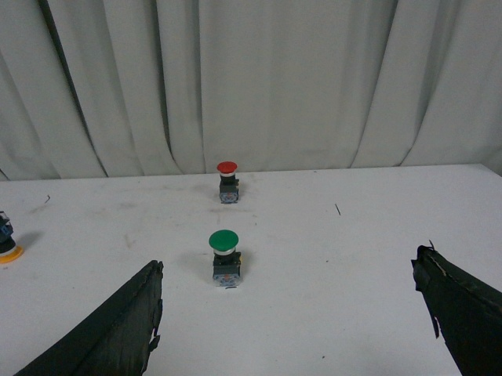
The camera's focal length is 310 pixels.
> the larger green-capped button seen at (224, 257) less than 14 centimeters from the end effector fingertips
A: Yes
B: No
B
